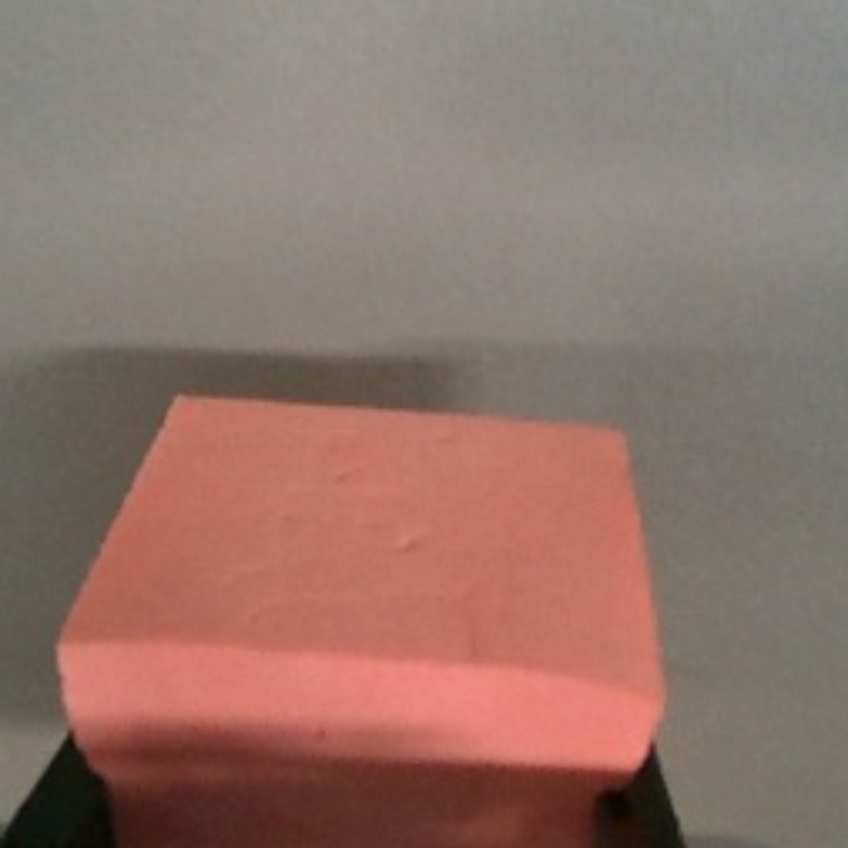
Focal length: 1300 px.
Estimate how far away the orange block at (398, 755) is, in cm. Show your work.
Physical size ≈ 5.7 cm
Endpoints: (75, 733), (630, 771)
Size in pixels = √((630 - 75)² + (771 - 733)²) = 556 px
Depth = focal length × physical size / size in pixels = 1300 × 5.7 / 556 = 13.3 cm
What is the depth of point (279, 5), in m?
0.207
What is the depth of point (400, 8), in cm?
20.9
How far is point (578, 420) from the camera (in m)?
0.233
